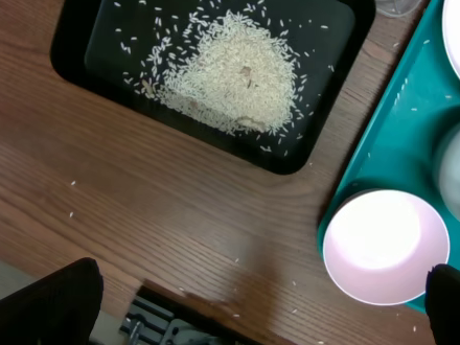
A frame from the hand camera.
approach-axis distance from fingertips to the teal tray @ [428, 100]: 26.0 centimeters
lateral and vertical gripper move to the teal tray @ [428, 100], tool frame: right by 16.3 centimeters; down by 2.6 centimeters
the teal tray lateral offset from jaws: right by 16.3 centimeters
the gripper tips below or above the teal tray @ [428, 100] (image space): below
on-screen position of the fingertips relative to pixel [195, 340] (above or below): above
